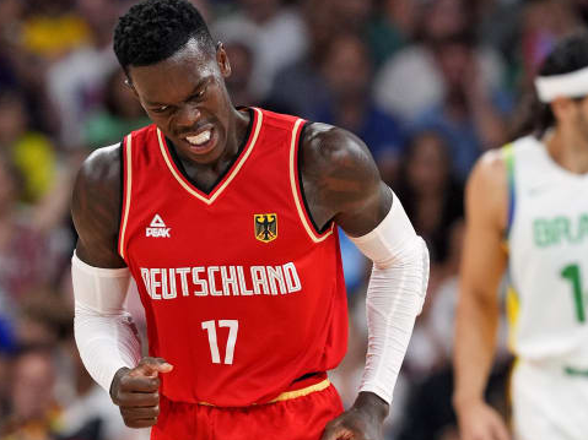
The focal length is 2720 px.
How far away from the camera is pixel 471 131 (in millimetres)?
18137

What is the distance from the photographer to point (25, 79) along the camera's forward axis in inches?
790

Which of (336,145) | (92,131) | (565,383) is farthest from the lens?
(92,131)

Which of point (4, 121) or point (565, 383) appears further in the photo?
point (4, 121)

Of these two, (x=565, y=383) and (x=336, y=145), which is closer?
(x=336, y=145)

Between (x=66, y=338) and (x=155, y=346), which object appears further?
(x=66, y=338)

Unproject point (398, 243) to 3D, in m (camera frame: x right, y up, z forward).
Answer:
(0.30, -0.07, 7.75)

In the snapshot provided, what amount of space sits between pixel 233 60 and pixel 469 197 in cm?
799

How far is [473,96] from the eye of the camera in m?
18.3

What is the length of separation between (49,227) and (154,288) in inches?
410

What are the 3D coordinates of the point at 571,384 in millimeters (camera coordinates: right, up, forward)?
(1012, -600, 9939)

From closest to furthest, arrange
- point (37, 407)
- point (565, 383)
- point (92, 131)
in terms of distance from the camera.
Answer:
point (565, 383)
point (37, 407)
point (92, 131)

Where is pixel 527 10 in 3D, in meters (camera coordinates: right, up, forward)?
(1.61, 1.45, 18.85)

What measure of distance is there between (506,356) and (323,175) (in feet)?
26.3

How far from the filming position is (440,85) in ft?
61.6

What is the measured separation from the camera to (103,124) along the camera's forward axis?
17.9 m

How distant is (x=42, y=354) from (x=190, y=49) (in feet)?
26.5

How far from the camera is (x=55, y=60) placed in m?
20.2

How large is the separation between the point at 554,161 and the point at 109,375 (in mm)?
3133

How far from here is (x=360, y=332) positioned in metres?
15.7

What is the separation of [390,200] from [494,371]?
7.34 m

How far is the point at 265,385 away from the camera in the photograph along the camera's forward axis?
7.47 metres

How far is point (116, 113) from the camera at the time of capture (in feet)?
58.1
